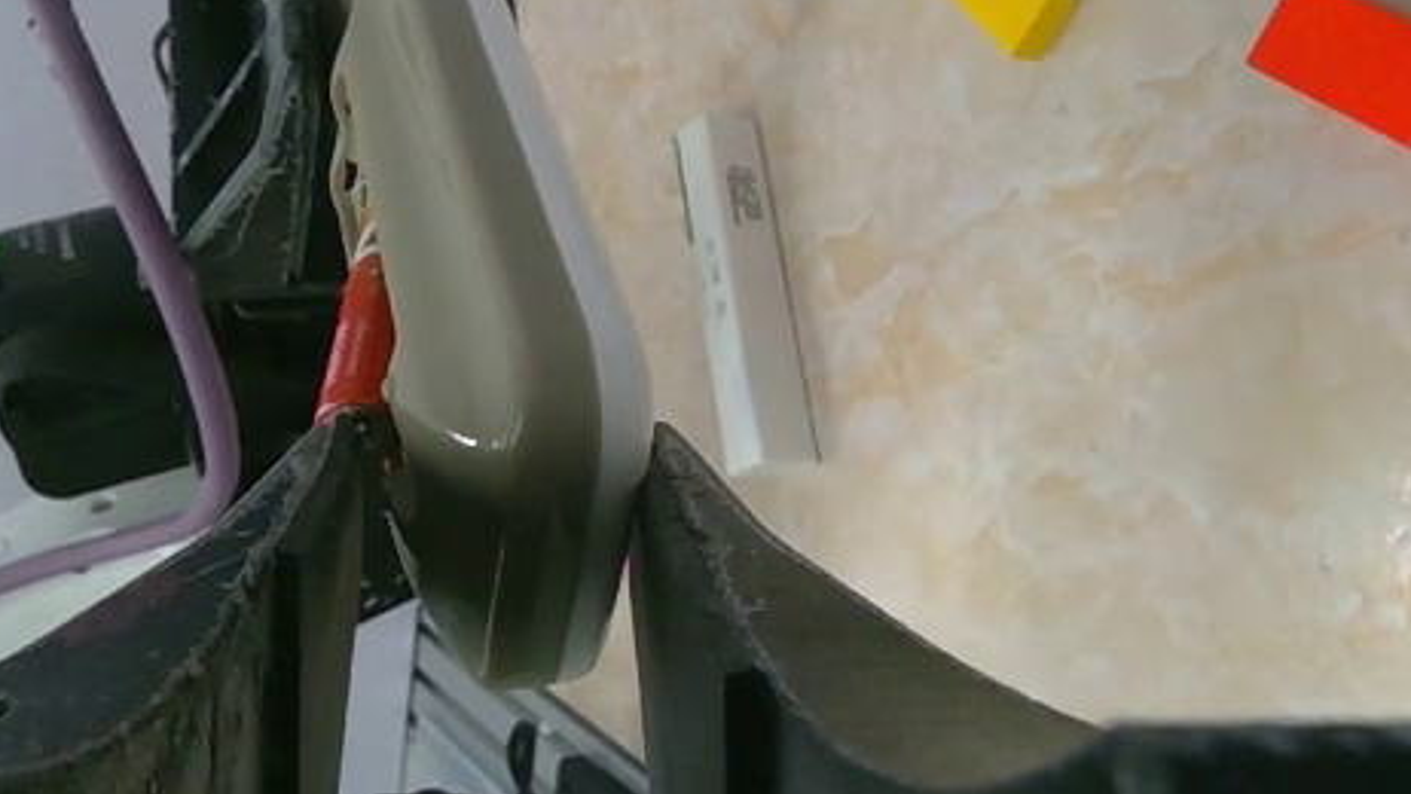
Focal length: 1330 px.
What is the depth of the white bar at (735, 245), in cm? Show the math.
Physical size ≈ 15.0 cm
Opposite edges: (714, 114), (772, 463)
Apparent size = sqrt((772 - 714)^2 + (463 - 114)^2) = 354 px
Distance from the camera = focal length * physical size / apparent size = 1330 * 15.0 / 354 = 56.4 cm
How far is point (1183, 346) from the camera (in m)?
0.380
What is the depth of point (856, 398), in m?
0.502
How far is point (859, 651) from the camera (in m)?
0.085
